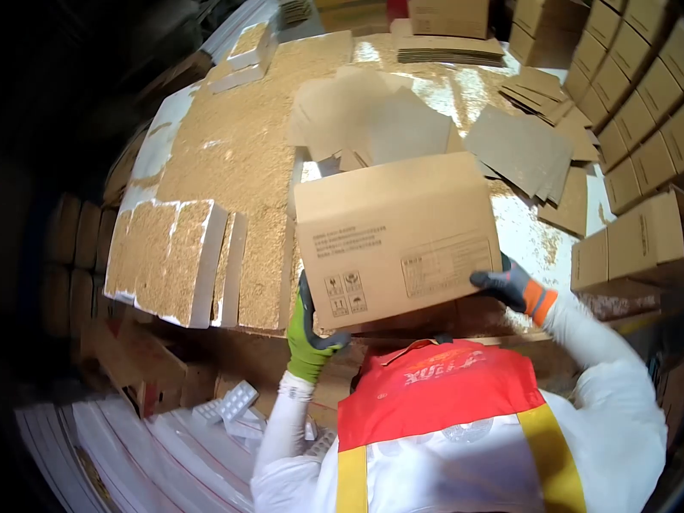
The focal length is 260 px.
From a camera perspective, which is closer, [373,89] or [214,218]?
[214,218]

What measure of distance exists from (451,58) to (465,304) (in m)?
0.918

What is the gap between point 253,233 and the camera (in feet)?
2.188

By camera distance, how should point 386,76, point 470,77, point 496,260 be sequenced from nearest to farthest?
point 496,260, point 386,76, point 470,77

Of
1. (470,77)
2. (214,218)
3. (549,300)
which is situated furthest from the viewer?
(470,77)

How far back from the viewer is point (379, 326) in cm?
58.6

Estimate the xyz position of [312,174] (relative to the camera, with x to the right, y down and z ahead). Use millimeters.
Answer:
(-91, -247, 760)

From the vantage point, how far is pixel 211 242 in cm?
56.3

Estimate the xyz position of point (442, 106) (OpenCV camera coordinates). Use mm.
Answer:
(325, -497, 720)

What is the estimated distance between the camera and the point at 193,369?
1286mm

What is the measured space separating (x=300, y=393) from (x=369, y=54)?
1195 mm

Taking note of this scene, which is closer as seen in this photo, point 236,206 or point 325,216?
point 325,216

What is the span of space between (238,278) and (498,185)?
2.446 ft

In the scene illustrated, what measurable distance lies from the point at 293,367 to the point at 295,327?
77 mm

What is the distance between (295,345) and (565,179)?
0.828 metres

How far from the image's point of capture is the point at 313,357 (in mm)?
392

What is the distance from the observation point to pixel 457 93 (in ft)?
2.380

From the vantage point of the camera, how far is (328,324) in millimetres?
387

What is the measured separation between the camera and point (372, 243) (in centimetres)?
36.9

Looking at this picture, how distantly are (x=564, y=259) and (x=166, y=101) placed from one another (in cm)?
215.7

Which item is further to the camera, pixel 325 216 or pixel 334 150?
pixel 334 150

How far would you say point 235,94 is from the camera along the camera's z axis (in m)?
0.856

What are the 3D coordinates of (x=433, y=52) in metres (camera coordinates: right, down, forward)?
(0.344, -0.792, 0.744)
